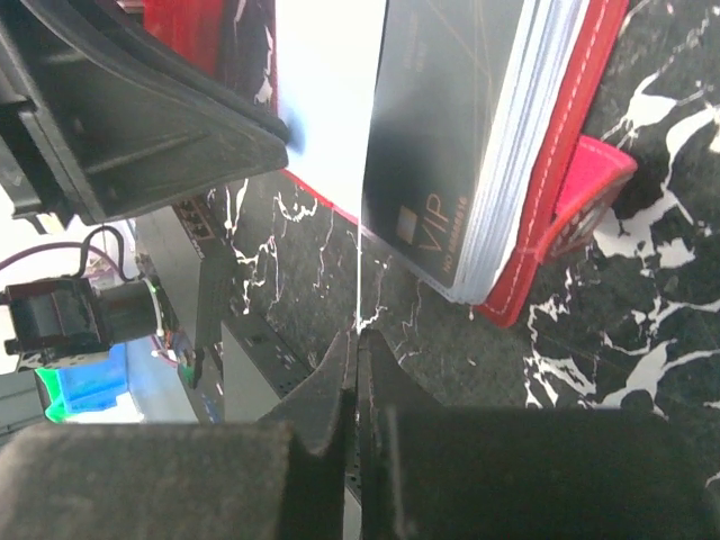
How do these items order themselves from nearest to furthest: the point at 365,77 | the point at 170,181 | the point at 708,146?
the point at 708,146
the point at 365,77
the point at 170,181

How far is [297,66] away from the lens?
0.208 m

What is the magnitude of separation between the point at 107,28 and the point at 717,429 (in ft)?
0.754

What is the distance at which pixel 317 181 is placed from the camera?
0.219 metres

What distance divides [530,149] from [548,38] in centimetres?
2.6

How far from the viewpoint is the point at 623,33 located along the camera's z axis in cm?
11.1

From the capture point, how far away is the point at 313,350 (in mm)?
273

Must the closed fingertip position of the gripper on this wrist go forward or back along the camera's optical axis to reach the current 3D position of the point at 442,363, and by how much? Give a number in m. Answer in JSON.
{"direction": "forward", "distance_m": 0.038}

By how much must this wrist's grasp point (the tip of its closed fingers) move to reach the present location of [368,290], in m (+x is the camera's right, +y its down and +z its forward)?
(0.004, -0.011, 0.068)

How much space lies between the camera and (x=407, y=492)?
0.099 ft

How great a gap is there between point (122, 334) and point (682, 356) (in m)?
0.505

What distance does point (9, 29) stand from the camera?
0.155m

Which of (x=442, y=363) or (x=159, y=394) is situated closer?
(x=442, y=363)

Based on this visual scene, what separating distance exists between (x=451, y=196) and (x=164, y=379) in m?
0.600

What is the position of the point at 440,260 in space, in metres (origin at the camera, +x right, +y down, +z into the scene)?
(0.025, -0.003, 0.154)

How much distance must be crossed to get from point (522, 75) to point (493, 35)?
13 mm

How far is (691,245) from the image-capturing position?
0.108 m

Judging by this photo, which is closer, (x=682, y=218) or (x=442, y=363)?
(x=682, y=218)

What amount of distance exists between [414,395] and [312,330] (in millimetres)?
183

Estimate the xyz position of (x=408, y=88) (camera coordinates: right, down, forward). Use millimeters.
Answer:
(15, -55, 148)

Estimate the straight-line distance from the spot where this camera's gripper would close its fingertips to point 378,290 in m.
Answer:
0.063

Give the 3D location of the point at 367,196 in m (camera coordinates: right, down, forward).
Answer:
(0.003, -0.027, 0.180)

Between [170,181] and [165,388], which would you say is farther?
[165,388]

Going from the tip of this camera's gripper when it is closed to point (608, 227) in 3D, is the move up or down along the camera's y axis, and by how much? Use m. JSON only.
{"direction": "up", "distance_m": 0.031}

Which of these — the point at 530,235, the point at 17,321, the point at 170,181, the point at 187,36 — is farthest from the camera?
the point at 17,321

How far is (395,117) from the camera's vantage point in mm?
156

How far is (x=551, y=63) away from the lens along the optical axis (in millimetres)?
116
